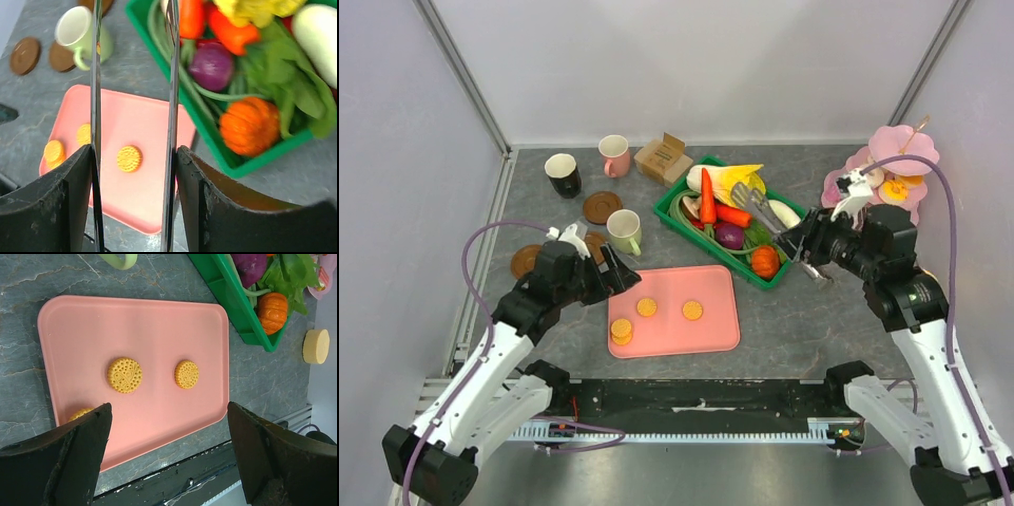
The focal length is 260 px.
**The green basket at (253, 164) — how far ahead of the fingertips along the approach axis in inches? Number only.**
3.2

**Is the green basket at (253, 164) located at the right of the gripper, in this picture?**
yes

